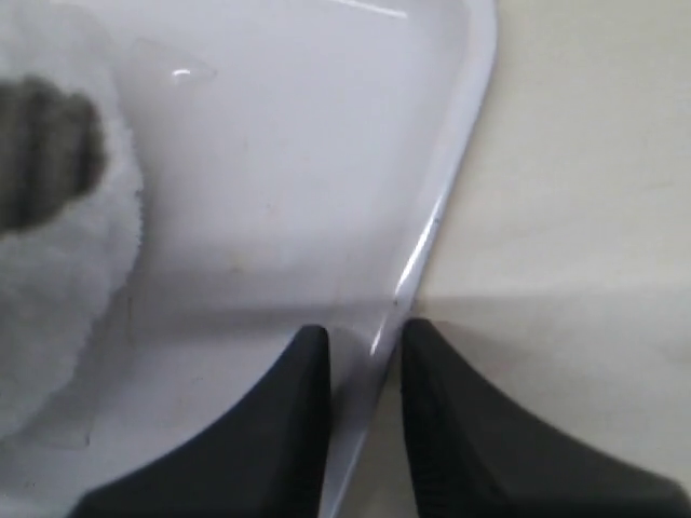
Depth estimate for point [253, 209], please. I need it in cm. 14.7 centimeters
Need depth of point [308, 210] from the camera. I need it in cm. 14.4 centimeters
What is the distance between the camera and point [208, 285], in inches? 5.7 inches
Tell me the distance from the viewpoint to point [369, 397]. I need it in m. 0.128 meters
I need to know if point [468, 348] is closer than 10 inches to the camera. yes
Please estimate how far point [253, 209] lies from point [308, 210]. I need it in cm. 1.6 centimeters
